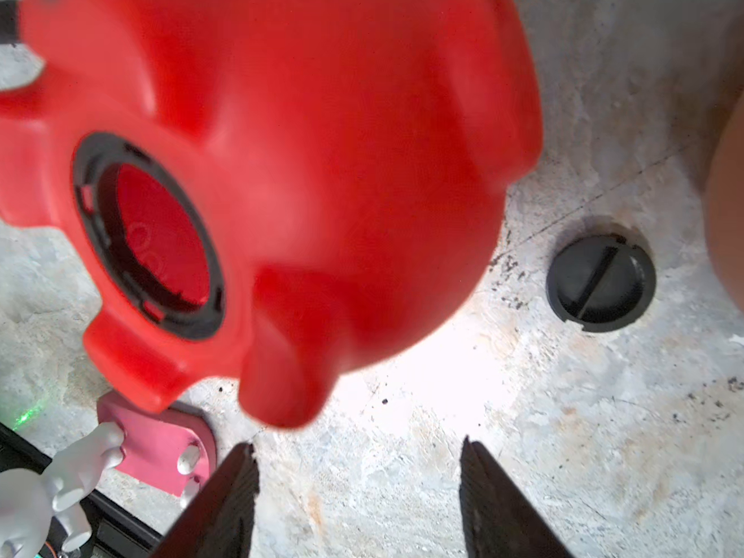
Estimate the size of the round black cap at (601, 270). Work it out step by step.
Real size ≈ 3.5 cm
Endpoints: (597, 332), (604, 232)
Size in pixels = √((604 - 597)² + (332 - 232)²) = 100 px
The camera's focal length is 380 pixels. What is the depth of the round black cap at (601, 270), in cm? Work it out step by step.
Distance from the camera = focal length · real size / size in pixels = 380 · 3.5 / 100 = 13.3 cm
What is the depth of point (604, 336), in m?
0.150
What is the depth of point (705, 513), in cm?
15.9
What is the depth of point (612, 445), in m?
0.161
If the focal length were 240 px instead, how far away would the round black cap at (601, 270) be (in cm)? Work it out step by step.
Distance from the camera = focal length · real size / size in pixels = 240 · 3.5 / 100 = 8.4 cm
